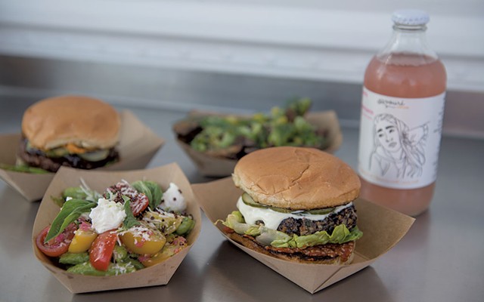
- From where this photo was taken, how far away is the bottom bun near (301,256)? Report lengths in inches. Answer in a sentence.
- Relative to the camera, the bottom bun near (301,256) sits at a depth of 28.9 in.
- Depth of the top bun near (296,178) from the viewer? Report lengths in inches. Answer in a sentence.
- The top bun near (296,178) lies at roughly 29.2 in from the camera.
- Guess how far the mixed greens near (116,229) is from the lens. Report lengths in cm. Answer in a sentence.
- Looking through the camera, the mixed greens near (116,229) is about 72.9 cm away.
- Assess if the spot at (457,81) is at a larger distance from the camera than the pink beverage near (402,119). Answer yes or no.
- Yes
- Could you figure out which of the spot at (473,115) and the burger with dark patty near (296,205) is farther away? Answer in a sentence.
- Ranking the spot at (473,115) and the burger with dark patty near (296,205) by depth, the farther comes out as the spot at (473,115).
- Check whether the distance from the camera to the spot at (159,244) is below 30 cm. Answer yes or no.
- No
